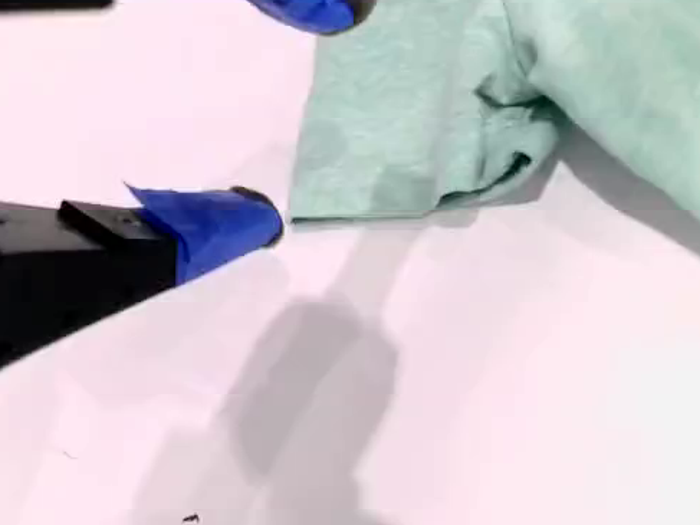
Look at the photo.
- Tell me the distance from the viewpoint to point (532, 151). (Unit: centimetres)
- 13 cm
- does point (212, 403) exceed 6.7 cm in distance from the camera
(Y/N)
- Y
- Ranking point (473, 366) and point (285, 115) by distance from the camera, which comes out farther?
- point (285, 115)
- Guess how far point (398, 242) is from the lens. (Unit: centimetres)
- 15 cm
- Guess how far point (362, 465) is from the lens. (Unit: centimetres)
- 13 cm
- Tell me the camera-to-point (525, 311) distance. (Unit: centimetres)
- 12 cm
